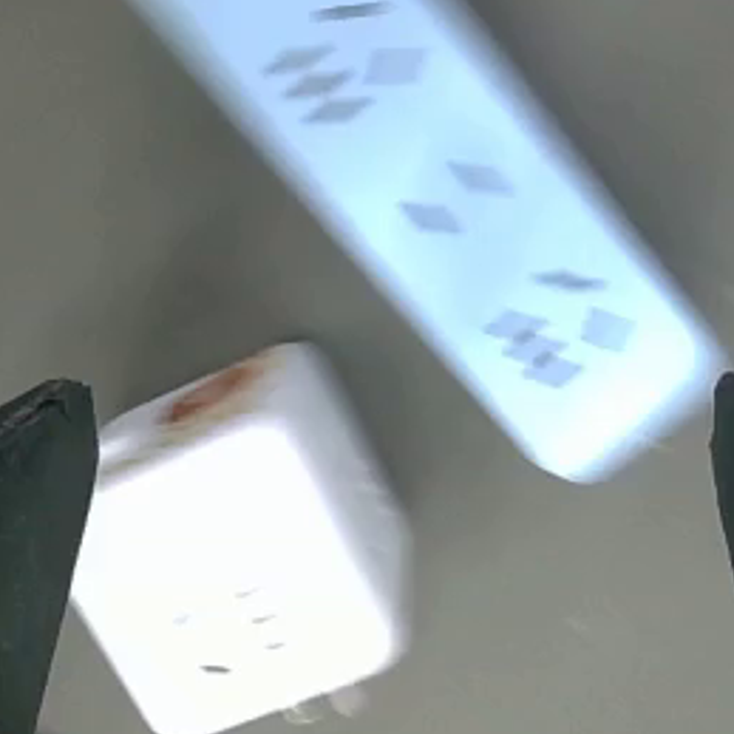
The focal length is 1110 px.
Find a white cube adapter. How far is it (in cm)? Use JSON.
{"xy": [242, 554], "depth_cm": 21.6}
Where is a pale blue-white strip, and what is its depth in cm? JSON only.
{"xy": [378, 114], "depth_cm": 22.1}
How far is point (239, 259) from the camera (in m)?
0.26
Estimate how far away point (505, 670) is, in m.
0.28
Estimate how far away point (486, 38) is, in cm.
24.4
